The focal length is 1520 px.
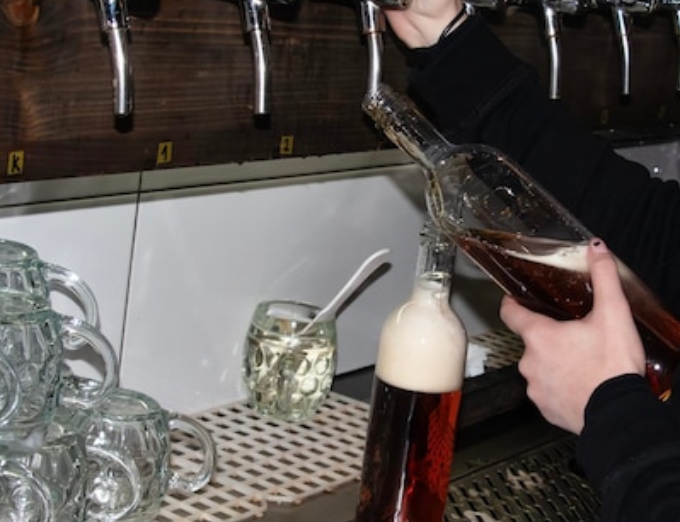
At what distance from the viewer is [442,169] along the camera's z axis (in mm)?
1767

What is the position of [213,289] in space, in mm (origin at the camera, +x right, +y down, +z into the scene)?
(-191, 43, 2295)

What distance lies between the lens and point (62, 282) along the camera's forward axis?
76.4 inches

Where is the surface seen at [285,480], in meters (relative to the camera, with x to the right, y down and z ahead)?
(-0.08, 0.30, 2.09)

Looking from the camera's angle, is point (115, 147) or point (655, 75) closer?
point (115, 147)

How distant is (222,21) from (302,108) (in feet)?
0.66

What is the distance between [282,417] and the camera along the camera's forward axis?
7.62 ft

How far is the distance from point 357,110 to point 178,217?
1.17ft

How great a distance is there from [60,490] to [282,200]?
2.65 ft

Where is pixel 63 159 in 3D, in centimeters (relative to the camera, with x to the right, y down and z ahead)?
(-30, -11, 162)

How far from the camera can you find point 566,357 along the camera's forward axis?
150cm

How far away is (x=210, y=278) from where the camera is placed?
2.29 metres

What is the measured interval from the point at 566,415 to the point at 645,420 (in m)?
0.12

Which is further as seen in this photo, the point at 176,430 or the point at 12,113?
the point at 176,430

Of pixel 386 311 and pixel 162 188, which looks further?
pixel 386 311

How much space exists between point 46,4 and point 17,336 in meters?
0.36

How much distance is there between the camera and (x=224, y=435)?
2.23 metres

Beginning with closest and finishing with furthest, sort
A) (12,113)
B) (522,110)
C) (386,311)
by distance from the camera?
(12,113)
(522,110)
(386,311)

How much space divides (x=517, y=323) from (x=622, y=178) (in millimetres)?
485

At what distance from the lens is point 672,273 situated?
196 centimetres

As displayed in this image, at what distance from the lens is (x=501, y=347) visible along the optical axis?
282 cm

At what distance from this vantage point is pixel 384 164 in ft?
8.49

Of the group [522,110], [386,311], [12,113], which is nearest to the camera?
[12,113]
